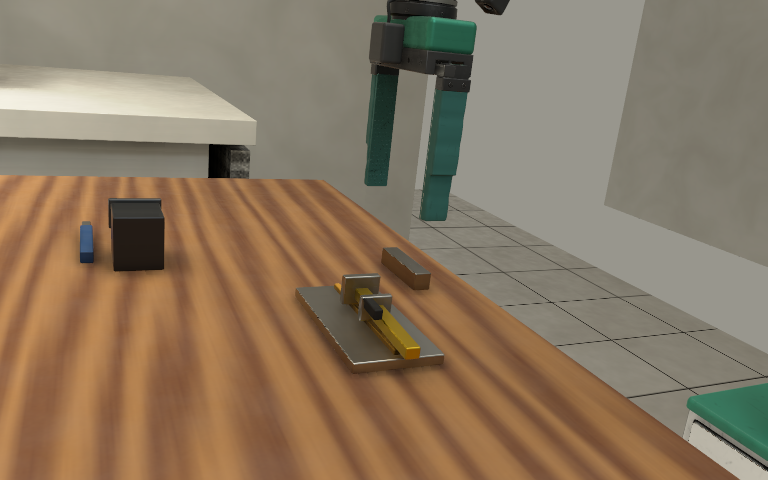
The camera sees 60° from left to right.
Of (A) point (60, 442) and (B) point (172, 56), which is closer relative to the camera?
(A) point (60, 442)

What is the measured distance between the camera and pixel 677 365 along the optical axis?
8.839 feet

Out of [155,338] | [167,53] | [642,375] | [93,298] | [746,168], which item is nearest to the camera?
[155,338]

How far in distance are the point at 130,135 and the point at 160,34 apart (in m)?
1.506

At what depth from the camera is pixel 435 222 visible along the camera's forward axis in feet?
14.660

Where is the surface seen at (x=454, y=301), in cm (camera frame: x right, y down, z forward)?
(9.0, 7.8, 85.3)

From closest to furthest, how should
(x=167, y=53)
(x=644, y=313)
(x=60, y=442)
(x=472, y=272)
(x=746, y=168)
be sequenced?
(x=60, y=442) → (x=167, y=53) → (x=644, y=313) → (x=472, y=272) → (x=746, y=168)

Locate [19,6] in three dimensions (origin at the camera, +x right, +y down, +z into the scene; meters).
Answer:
(-1.415, -0.906, 2.604)

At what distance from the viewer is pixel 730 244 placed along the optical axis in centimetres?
448.8

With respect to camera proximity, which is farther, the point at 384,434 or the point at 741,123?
the point at 741,123

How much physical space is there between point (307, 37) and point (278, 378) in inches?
105.63

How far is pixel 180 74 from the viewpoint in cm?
290.8

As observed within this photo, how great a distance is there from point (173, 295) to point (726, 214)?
452.4cm

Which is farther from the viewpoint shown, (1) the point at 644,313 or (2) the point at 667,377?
(1) the point at 644,313

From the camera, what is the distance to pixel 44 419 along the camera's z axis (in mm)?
522

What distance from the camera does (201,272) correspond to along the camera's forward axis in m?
0.860

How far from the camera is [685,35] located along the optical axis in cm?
478.5

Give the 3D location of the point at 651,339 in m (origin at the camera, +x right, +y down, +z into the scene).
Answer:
(1.166, 0.434, 2.924)

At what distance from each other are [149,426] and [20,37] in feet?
8.607

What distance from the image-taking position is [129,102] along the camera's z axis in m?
1.701

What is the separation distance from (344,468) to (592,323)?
2719 millimetres

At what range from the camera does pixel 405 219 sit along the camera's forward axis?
3566 mm

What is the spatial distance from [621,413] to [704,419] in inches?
7.40
